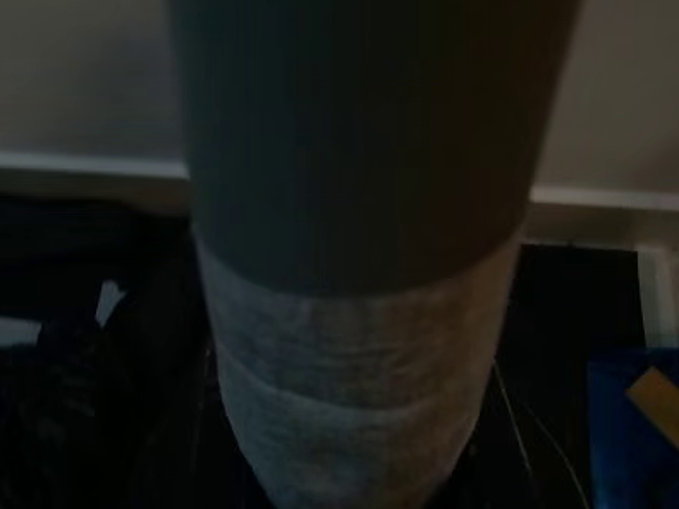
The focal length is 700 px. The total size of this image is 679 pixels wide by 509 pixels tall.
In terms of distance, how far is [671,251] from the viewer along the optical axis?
0.805 metres

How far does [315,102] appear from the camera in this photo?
0.153 feet

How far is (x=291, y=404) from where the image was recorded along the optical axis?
56mm

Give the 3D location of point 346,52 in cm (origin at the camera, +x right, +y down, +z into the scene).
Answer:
(0.0, -1.3, 4.5)

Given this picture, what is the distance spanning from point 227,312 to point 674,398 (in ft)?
2.328

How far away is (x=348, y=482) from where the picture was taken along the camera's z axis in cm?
6.0

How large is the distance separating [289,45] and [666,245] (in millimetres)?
836

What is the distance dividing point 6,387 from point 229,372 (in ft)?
2.205

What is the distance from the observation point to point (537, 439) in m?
0.071

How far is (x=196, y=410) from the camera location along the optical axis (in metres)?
0.068

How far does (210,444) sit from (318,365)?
0.018 metres

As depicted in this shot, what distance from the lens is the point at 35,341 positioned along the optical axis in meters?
0.703

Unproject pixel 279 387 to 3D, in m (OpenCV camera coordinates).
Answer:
(-0.005, 0.011, 0.056)

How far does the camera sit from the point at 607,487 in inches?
27.46

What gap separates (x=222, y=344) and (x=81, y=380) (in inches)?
25.48

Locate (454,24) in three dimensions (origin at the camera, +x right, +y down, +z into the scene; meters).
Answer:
(0.007, -0.014, 0.044)

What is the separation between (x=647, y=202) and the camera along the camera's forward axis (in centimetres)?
72.7
